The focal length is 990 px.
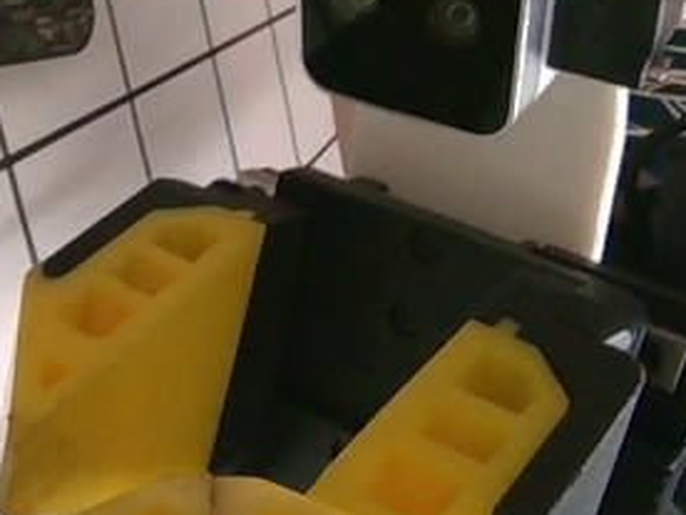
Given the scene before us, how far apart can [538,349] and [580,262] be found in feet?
0.13

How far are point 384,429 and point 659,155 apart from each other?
13.8 cm

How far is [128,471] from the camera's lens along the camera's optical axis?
0.16m

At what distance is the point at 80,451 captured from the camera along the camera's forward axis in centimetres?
14.3

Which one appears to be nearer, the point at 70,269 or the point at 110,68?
the point at 70,269

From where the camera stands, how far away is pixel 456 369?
0.477 feet

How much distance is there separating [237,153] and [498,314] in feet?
1.29

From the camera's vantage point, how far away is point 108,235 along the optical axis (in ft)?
0.55

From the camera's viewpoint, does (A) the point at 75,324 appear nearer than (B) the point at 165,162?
Yes

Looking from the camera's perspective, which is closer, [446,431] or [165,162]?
[446,431]

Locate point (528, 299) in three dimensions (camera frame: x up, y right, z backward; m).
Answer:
(-0.006, 0.028, -0.160)

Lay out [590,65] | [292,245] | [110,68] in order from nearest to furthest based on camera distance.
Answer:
[590,65], [292,245], [110,68]

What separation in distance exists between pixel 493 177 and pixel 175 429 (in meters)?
0.07

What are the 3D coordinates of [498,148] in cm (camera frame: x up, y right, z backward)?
(2.0, 2.8, -18.7)

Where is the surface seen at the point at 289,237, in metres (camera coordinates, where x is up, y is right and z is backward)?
(0.004, -0.010, -0.184)

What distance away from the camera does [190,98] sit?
0.48 metres

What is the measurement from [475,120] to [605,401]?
0.159 ft

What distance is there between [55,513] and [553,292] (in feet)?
0.27

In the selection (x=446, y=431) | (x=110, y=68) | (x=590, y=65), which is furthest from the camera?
(x=110, y=68)

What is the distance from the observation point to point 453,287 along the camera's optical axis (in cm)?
18.1

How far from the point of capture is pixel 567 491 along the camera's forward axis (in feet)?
0.42

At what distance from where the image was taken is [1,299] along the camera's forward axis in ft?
1.08

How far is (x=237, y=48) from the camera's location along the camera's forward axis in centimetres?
54.7
